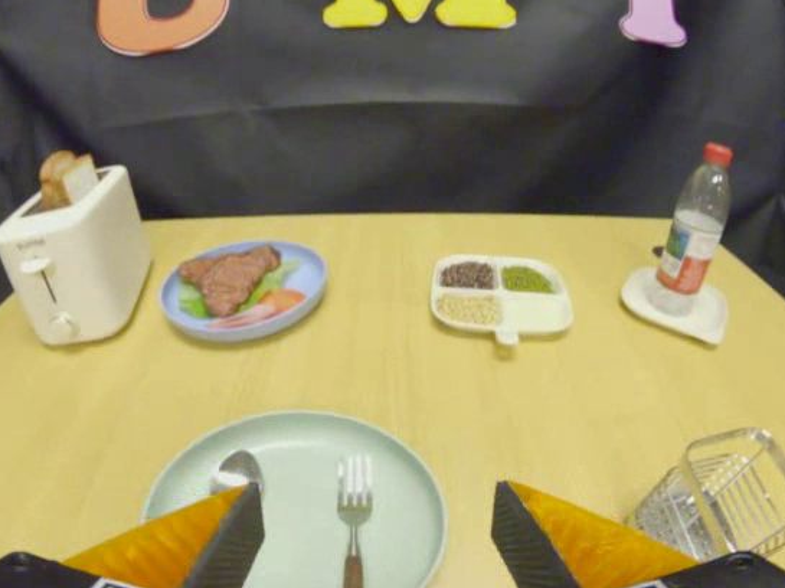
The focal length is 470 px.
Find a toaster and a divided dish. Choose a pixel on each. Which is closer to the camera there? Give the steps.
Toaster: pixel (71, 257), depth: about 37.1 cm
Divided dish: pixel (500, 300), depth: about 50.2 cm
Compare the depths: 37.1 < 50.2
Closer: toaster
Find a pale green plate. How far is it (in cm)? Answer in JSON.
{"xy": [308, 451], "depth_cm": 32.9}
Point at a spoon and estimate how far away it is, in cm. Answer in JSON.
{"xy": [238, 469], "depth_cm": 30.6}
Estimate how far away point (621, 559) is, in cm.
8.3
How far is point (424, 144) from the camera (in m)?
0.846
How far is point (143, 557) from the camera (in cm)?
8.3
